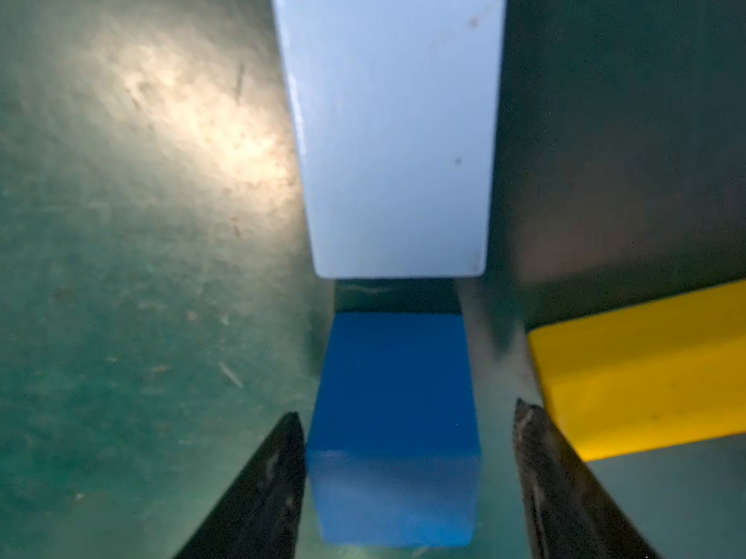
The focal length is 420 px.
Relative to the end effector, the yellow block @ column 692, row 363 falls on the right.
The gripper-frame move from the fingertips to the light blue block @ column 388, row 67 is 7 millimetres to the left, 80 millimetres up and 3 millimetres back.
Getting the fingertips onto the dark blue cube requires moving 6 millimetres to the left, 25 millimetres up and 11 millimetres back.
To line up on the yellow block @ column 692, row 363, the camera view shows the gripper should go up.
